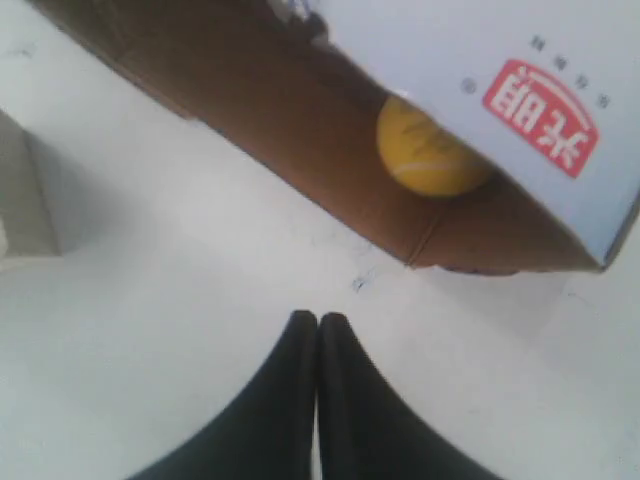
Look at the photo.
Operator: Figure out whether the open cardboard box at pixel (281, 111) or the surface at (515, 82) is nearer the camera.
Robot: surface at (515, 82)
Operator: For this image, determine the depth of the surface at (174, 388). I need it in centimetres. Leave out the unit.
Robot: 21.5
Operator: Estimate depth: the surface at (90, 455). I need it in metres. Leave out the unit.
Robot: 0.206
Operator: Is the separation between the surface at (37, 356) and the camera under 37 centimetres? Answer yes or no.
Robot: Yes.
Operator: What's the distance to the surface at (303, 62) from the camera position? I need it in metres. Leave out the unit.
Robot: 0.237
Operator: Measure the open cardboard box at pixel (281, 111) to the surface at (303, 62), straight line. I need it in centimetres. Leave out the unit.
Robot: 2.7
